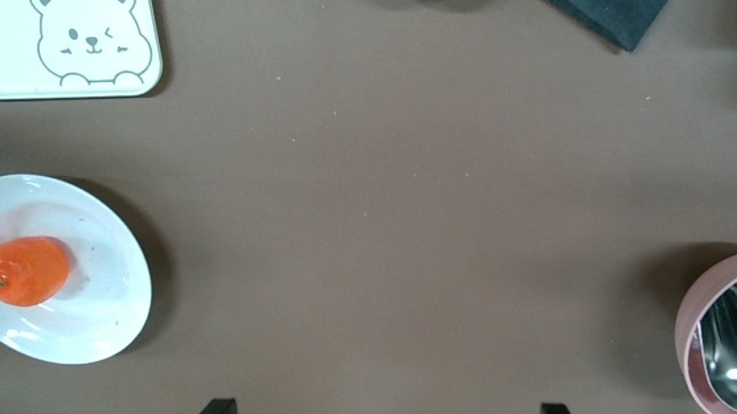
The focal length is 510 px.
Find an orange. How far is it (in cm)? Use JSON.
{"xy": [29, 270], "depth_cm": 52.9}
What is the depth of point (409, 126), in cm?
52.7
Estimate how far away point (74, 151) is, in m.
0.545
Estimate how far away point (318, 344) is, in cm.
61.1
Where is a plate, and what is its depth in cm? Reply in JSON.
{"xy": [99, 320], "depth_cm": 59.1}
